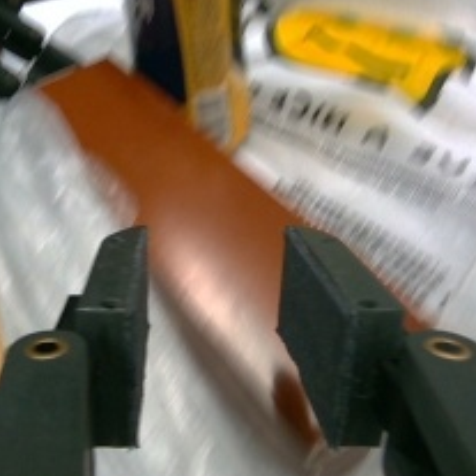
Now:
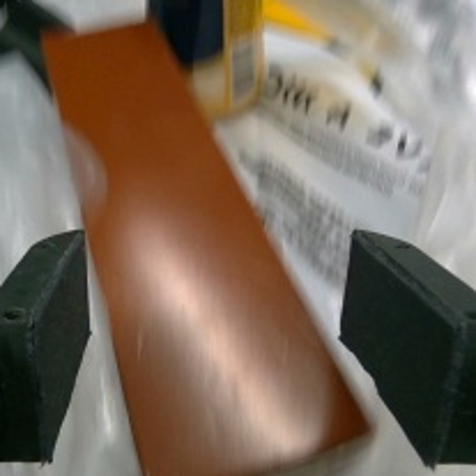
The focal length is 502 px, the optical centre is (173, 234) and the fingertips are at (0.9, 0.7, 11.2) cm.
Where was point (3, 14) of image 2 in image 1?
[29, 63]
